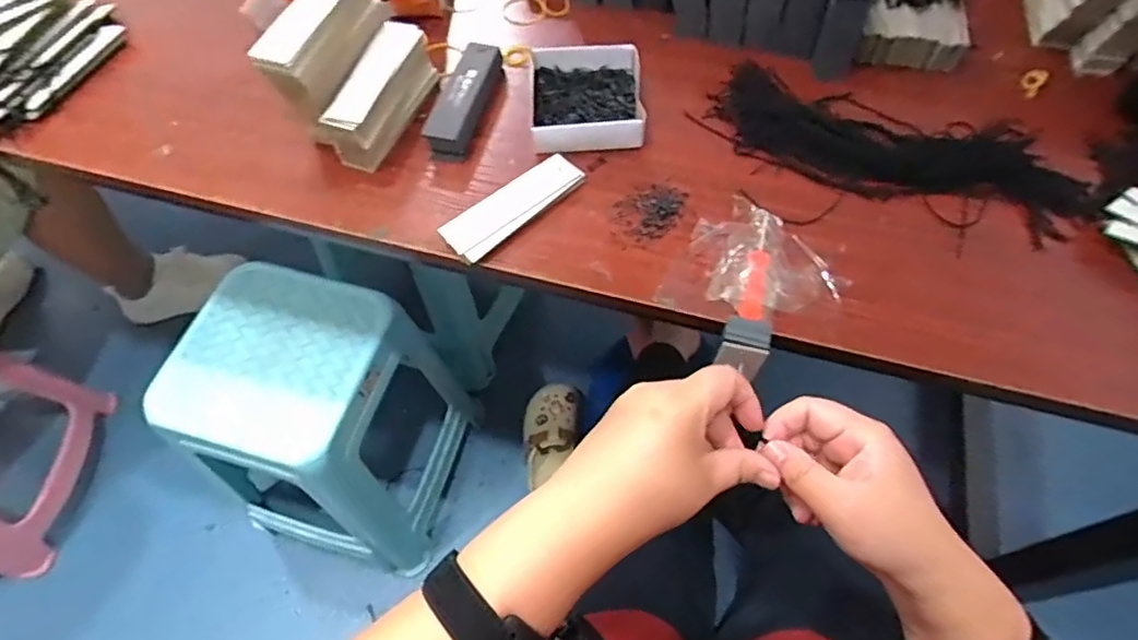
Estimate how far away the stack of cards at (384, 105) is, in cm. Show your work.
Opposite edges: (424, 32), (338, 157)
Actual size ≈ 13.2 cm
Size in the image = √((424 − 338)² + (157 − 32)²) = 152 px
Focal length ≈ 630 px
Distance = focal length × actual size ÷ size in the image = 630 × 13.2 ÷ 152 = 54.7 cm
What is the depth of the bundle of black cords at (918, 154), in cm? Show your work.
Opposite edges: (711, 97), (1091, 208)
Actual size ≈ 35.3 cm
Size in the image = √((1091 − 711)² + (208 − 97)²) = 396 px
Distance = focal length × actual size ÷ size in the image = 630 × 35.3 ÷ 396 = 56.2 cm
